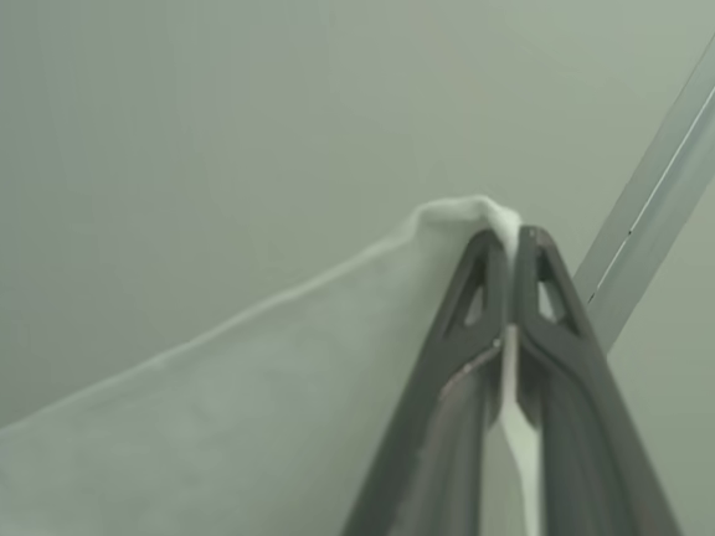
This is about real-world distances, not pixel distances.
Tell me the distance between the spot at [674, 321] and the spot at [667, 41]. A rough figure will do. Reply in plain English.
The distance is about 27 centimetres.
Tell me the distance between the spot at [49, 385] and the spot at [659, 393]. A rough figure will do. Reply in plain English.
The distance is about 54 centimetres.
Tell me the distance between the spot at [526, 71] and the spot at [679, 41]. A rough figure will do. Reply in plain English.
The distance is about 15 centimetres.
What distance separates the spot at [674, 321] from the camera? A rough figure will do. Reply in plain English.
Maybe 56 centimetres.
I'm checking: the spot at [513, 186] further than 100 centimetres from the camera?
no
How far does the camera sit from the spot at [667, 41]? A rough figure will do. Reply in plain English.
Looks like 48 centimetres.
Depth of the spot at [679, 41] from the viewer? A rough figure will do. Reply in plain English.
Roughly 48 centimetres from the viewpoint.
